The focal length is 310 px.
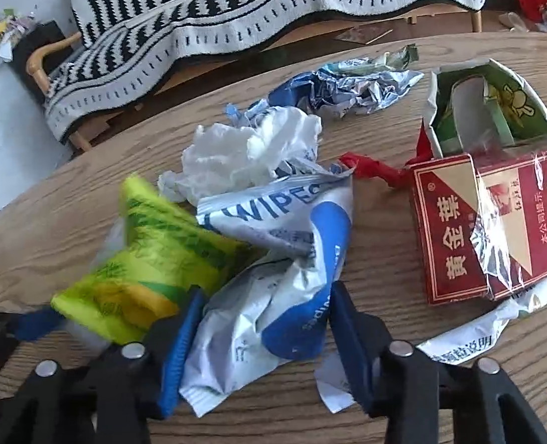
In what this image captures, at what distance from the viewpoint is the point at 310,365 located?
0.124 meters

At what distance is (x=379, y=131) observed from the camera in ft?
0.652

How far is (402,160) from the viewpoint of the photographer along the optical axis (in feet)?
0.583

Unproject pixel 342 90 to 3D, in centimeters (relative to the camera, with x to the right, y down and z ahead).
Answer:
(4.7, -9.0, 19.2)

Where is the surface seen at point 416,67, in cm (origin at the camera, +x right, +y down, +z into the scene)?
(13.3, -14.3, 23.6)

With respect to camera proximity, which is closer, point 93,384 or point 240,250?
point 93,384

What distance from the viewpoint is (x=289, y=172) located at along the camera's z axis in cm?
15.2

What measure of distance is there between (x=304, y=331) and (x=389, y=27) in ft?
5.702

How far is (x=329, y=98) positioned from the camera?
197 mm

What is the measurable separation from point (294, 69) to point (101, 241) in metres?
0.249

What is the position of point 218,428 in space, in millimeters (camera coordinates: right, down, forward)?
(-25, 95, 116)

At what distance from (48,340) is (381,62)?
0.349m

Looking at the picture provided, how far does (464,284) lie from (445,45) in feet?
0.924

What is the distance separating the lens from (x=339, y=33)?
1.386 metres

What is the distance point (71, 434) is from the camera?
0.160 ft

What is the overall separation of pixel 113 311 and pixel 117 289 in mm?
15

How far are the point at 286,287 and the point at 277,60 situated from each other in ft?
4.685

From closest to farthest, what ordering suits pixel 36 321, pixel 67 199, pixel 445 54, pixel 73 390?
pixel 73 390
pixel 36 321
pixel 445 54
pixel 67 199

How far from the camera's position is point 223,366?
0.295 feet

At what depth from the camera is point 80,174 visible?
1.029 feet

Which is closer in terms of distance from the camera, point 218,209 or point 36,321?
point 218,209

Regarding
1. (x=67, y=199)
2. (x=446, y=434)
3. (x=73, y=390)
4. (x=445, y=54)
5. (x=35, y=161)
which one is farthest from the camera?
(x=35, y=161)

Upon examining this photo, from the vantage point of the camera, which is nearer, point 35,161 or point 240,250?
point 240,250
